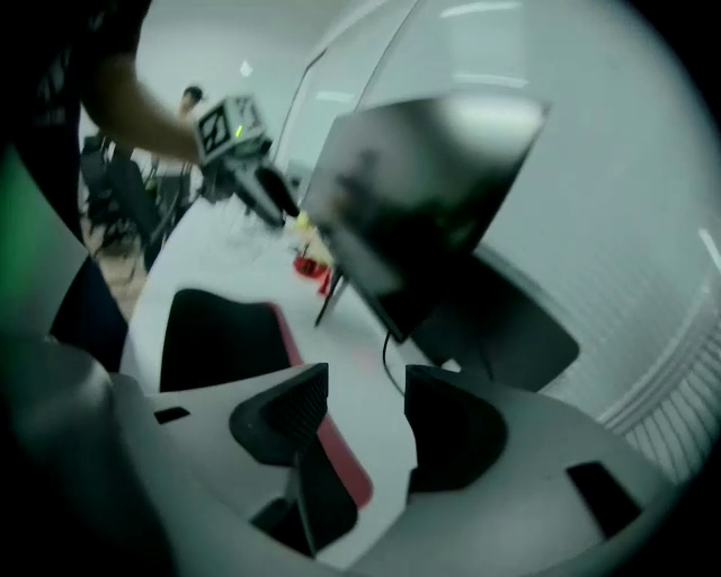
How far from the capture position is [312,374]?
0.277ft

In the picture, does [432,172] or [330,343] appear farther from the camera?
[330,343]

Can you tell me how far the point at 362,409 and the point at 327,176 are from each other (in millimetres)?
607

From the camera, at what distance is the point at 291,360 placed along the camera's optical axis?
0.271 meters

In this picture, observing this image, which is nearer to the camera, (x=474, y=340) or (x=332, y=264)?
(x=474, y=340)

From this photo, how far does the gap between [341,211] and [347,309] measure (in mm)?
254

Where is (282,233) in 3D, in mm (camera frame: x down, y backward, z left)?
(-191, -617, 319)

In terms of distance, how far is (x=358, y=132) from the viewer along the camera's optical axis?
348mm

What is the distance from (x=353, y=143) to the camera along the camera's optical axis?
366mm

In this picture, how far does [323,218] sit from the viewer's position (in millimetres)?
480

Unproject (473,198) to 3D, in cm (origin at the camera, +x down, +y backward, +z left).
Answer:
(-9.8, -16.8, -12.9)

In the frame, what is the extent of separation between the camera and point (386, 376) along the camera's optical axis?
332mm

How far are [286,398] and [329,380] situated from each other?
0.262m

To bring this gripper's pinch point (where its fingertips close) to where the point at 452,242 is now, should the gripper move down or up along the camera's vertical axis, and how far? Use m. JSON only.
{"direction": "up", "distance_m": 0.102}

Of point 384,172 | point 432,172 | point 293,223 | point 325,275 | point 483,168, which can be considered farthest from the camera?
point 293,223

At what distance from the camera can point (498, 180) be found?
14.2 cm

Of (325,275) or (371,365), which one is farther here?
(325,275)

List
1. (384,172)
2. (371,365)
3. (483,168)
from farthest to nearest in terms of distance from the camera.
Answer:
1. (371,365)
2. (384,172)
3. (483,168)

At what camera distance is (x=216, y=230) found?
1.622ft

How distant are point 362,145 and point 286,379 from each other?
453 mm

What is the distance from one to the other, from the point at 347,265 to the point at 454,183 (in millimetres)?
262

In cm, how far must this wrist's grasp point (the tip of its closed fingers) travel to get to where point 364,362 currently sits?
26.5

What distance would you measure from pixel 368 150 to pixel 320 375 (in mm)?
413

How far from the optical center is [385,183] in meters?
0.282

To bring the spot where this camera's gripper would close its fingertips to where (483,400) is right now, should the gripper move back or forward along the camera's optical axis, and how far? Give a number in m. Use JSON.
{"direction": "back", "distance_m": 0.062}

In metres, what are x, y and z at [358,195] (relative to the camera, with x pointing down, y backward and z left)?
(-0.189, -0.346, 0.011)

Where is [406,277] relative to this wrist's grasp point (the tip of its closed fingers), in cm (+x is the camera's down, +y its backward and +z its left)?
(-6.0, -14.5, -7.1)
